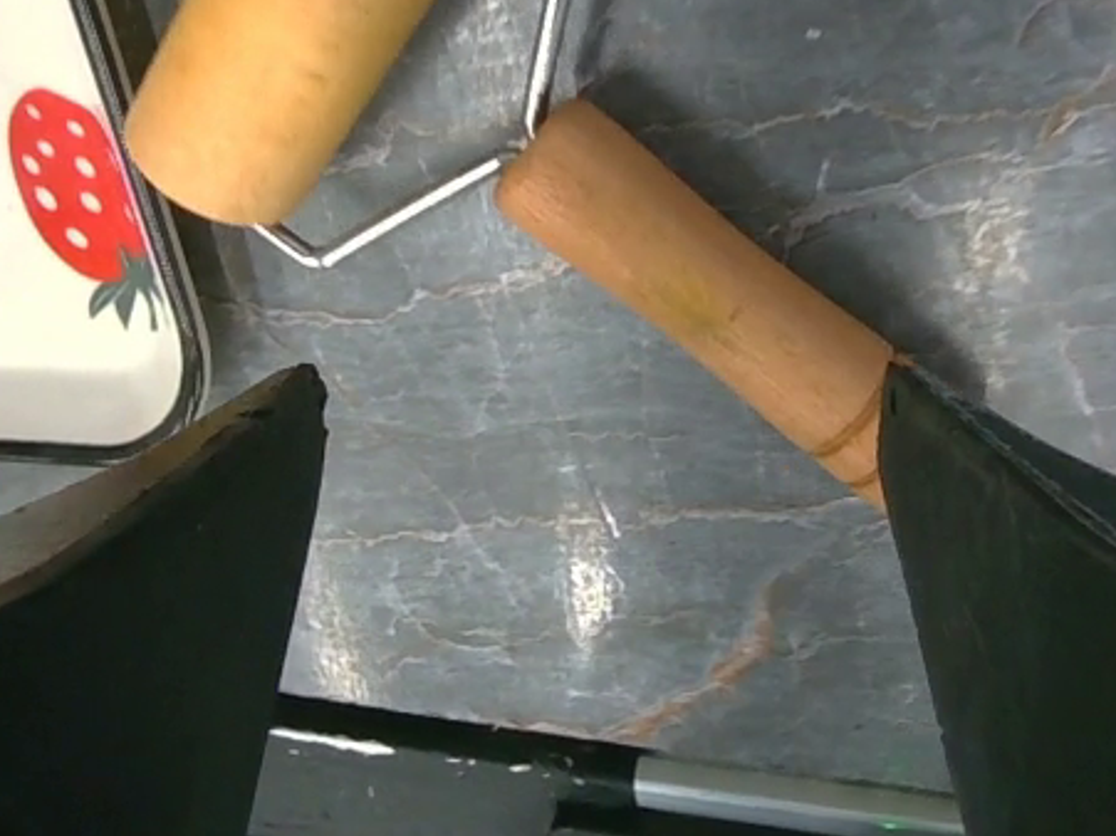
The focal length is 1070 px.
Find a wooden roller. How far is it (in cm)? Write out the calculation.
Position in the image: (590, 194)
Edge pixels: (685, 348), (762, 251)
Span in the image = sqrt((762 - 685)^2 + (348 - 251)^2) = 124 px
Physical span: about 2.5 cm
Depth = focal length * physical span / span in the image = 1070 * 2.5 / 124 = 21.6 cm
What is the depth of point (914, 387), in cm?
13.2
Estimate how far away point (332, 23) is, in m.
0.193
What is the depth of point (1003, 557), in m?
0.102
